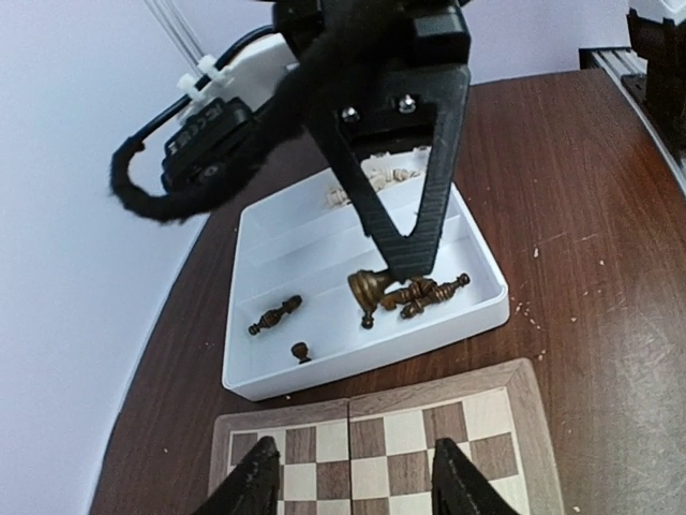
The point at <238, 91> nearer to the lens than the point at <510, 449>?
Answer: Yes.
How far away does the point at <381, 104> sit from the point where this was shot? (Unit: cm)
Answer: 12.1 cm.
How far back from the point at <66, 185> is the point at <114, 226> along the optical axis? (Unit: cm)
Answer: 7.3 cm.
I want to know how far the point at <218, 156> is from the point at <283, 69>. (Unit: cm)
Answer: 4.9 cm.
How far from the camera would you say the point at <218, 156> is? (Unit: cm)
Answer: 15.1 cm.
